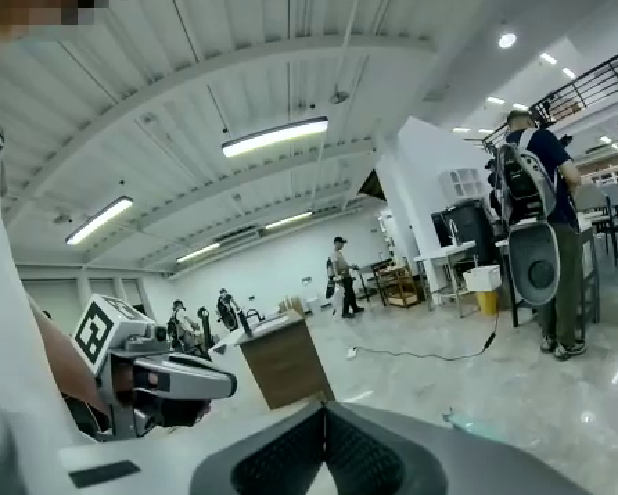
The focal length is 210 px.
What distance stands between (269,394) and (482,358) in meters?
1.597

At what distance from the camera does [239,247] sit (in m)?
4.907

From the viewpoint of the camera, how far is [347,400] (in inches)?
50.71

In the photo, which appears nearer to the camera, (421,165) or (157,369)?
(157,369)

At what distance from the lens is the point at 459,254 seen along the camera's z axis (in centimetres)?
214.9

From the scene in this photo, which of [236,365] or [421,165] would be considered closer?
[236,365]

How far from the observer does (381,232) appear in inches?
203.05

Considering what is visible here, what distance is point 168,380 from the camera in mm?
167

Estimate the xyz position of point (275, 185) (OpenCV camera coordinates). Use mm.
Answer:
(-649, -1203, 4097)

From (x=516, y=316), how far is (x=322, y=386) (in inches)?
70.25

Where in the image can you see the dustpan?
(473, 422)

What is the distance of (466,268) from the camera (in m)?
2.313

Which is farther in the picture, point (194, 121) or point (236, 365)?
point (236, 365)

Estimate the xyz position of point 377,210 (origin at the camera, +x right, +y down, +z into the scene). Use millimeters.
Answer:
(1719, -995, 5274)

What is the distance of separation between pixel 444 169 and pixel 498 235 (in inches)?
84.88

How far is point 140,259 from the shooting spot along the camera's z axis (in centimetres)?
453.5

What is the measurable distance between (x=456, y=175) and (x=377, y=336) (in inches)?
147.90

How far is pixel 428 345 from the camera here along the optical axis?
163.9 cm
